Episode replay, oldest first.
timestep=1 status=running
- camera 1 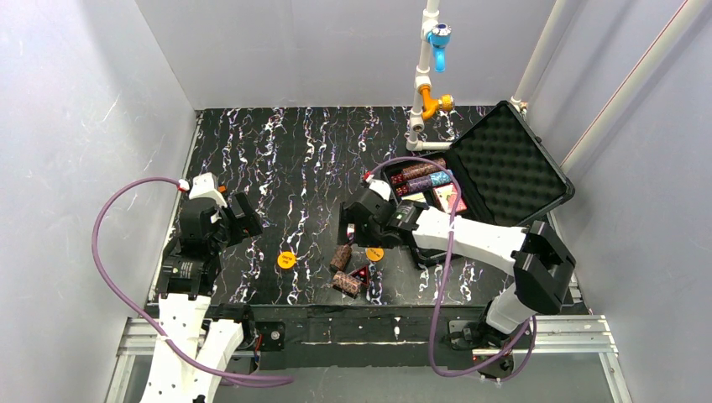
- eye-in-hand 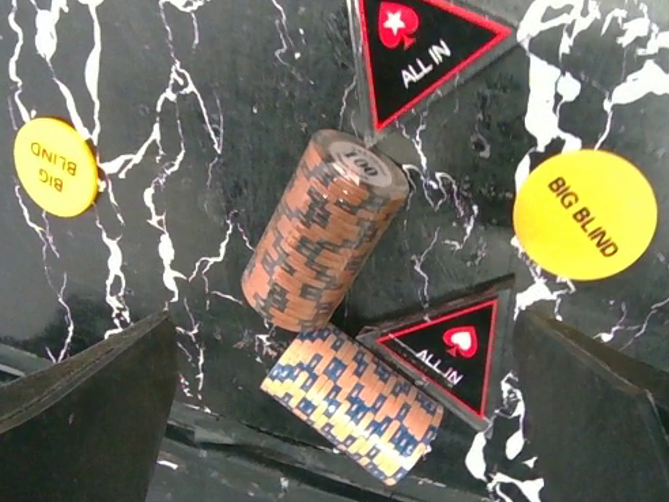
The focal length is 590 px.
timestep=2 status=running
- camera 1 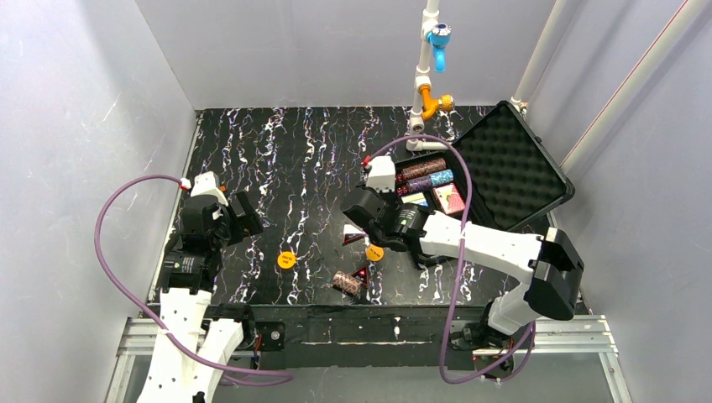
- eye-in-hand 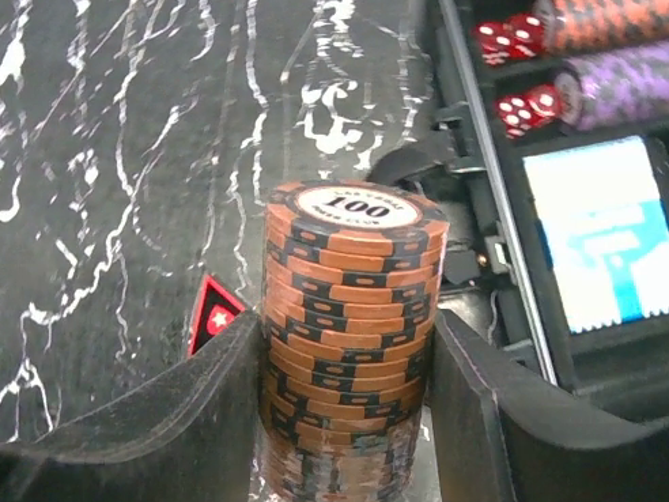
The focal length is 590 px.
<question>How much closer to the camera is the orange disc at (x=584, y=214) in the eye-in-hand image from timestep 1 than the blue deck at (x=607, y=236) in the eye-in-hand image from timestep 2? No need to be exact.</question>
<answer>9 cm.</answer>
